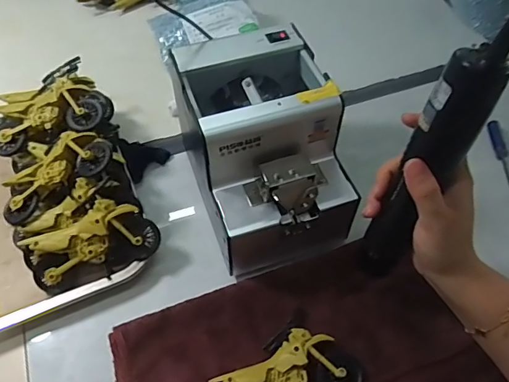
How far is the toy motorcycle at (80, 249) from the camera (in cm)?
42.3
